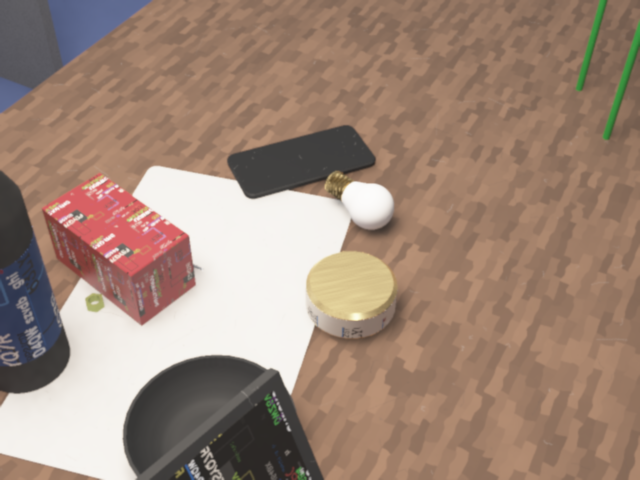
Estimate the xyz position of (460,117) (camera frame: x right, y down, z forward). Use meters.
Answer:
(0.169, -0.147, 1.022)

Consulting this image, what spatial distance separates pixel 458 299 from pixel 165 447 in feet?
1.01

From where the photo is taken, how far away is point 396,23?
1170 millimetres

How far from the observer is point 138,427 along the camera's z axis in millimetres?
687

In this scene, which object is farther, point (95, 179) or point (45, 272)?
point (95, 179)

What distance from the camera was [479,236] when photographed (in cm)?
88.0

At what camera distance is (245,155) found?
95.1cm

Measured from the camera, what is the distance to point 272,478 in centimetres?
51.8

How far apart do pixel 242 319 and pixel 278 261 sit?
0.266 feet

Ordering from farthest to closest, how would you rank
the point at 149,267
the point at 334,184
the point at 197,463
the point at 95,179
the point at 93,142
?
1. the point at 93,142
2. the point at 334,184
3. the point at 95,179
4. the point at 149,267
5. the point at 197,463

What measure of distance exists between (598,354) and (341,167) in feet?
1.11

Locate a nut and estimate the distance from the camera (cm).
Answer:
(94, 306), 79.3 cm

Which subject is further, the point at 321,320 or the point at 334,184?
the point at 334,184

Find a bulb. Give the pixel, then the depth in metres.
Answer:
(362, 200), 0.852 metres

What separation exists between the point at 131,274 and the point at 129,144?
0.28 m

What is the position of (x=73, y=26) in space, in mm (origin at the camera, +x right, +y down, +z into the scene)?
(-693, -600, 2391)

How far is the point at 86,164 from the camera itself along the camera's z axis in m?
0.95

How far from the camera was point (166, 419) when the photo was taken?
70.9cm

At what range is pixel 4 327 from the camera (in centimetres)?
67.2
